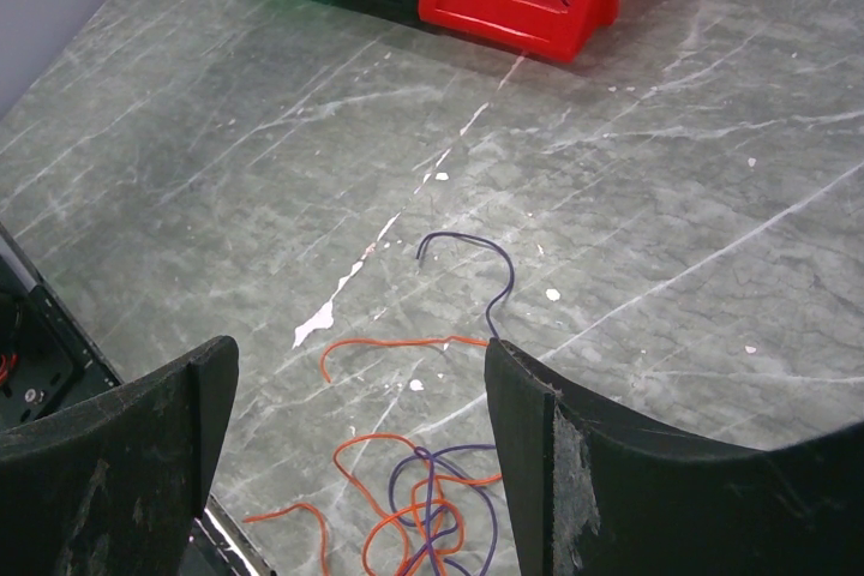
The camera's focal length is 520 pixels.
- Quick check: fingertips to the red bin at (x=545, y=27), along the approach axis, how far? (Unit: m) Roughly is fine. Number only.
= 0.25
- Relative to the hand, does the red bin fall on the left or right?
= right
